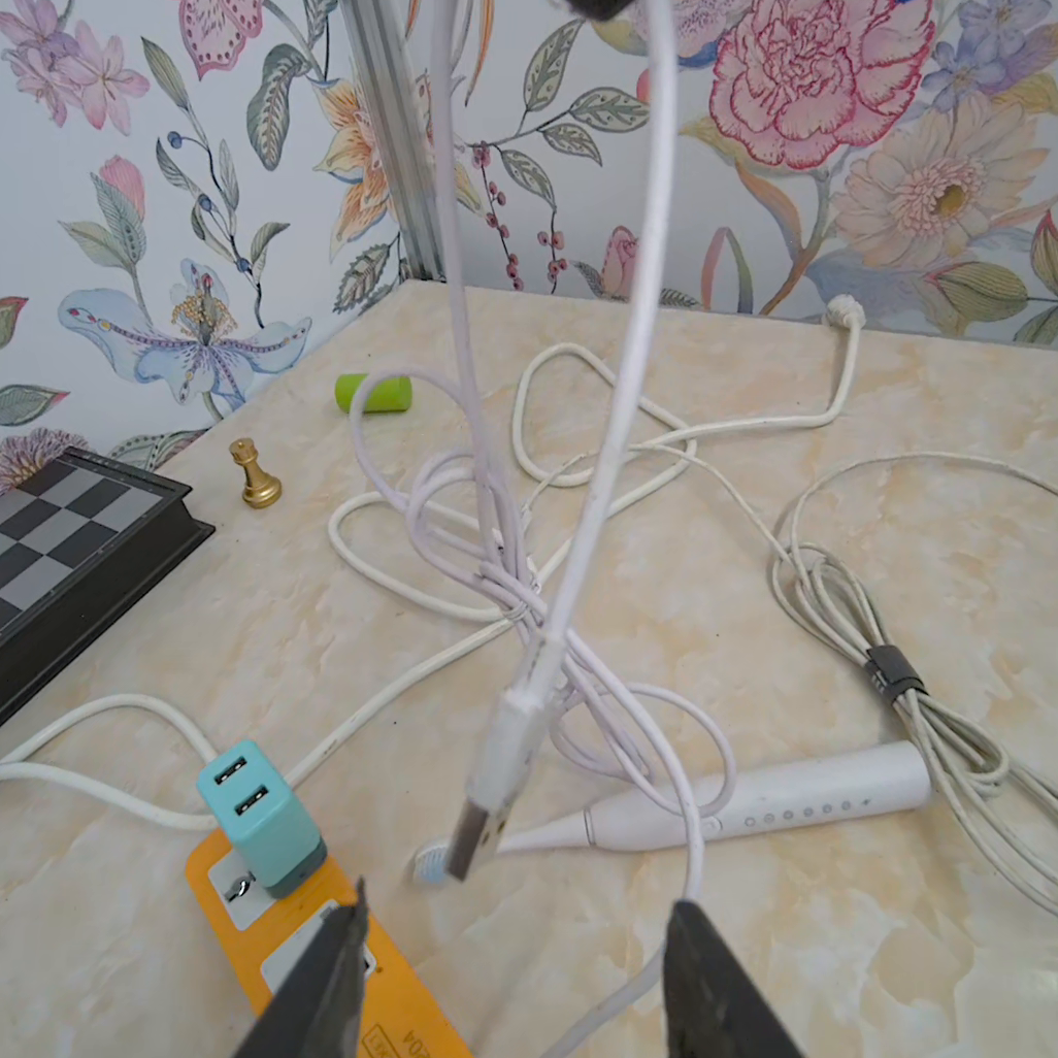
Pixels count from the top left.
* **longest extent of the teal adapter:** 2 in.
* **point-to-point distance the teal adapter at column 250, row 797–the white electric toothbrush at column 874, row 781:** 10 in.
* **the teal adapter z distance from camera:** 10 in.
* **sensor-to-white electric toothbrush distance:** 11 in.
